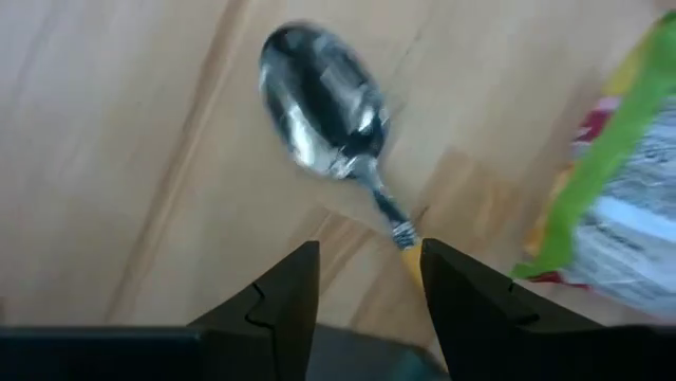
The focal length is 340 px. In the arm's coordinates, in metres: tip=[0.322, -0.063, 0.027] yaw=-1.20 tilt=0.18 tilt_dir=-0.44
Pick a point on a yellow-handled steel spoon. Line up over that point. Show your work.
Yellow-handled steel spoon: at (333, 111)
Spot straight below the gripper: (352, 217)
Error right in the image ≈ -0.010 m
Error up in the image ≈ 0.044 m
Image right, in the arm's axes = (cos(yaw), sin(yaw)) = (cos(-1.20), sin(-1.20)) = (0.362, -0.932)
Image up, in the arm's axes = (-sin(yaw), cos(yaw)) = (0.932, 0.362)
Move = error right × image right + error up × image up = -0.010 × (0.362, -0.932) + 0.044 × (0.932, 0.362) = (0.037, 0.025) m
Goal = tip + move = (0.322, -0.063) + (0.037, 0.025) = (0.359, -0.038) m
Length of the move = √(0.037² + 0.025²) = 0.045 m
Lined up before moving (within 0.02 m)? 0.045 ≥ 0.02, so no
